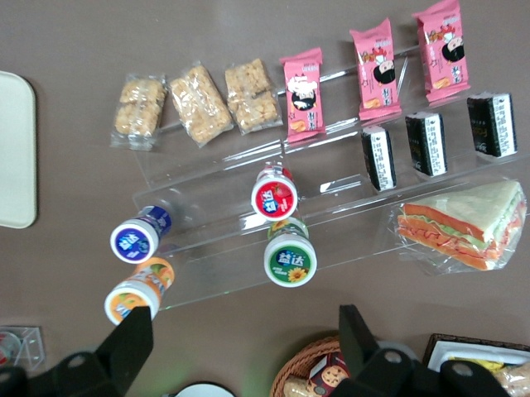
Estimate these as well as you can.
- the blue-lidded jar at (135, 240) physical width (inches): 2
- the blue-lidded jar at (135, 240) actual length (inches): 4
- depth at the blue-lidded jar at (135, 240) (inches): 16
